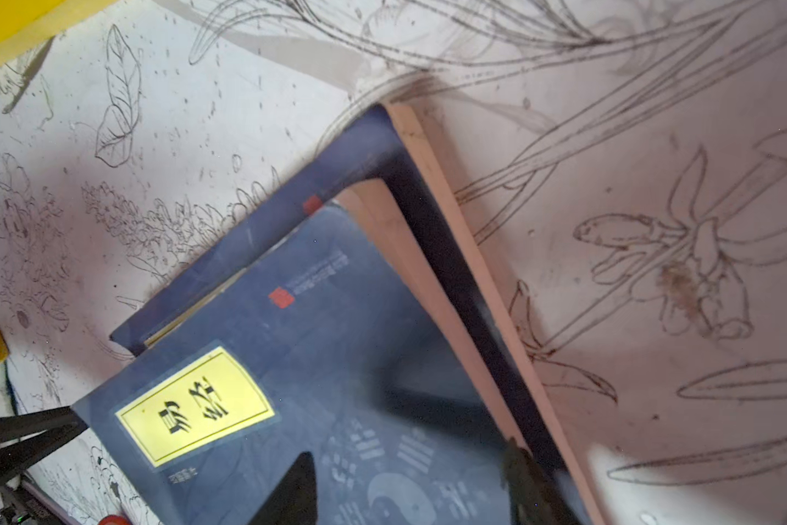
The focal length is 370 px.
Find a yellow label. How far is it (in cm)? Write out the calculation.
Location: (209, 402)
Opposite edges: (172, 376), (213, 441)
Span in pixels = sqrt((213 - 172)**2 + (441 - 376)**2) = 77 px
Actual span ~ 2.9 cm
Depth = focal length * actual span / span in pixels = 370 * 2.9 / 77 = 13.9 cm
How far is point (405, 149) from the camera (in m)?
0.095
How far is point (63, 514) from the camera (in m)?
0.358
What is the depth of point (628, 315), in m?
0.092
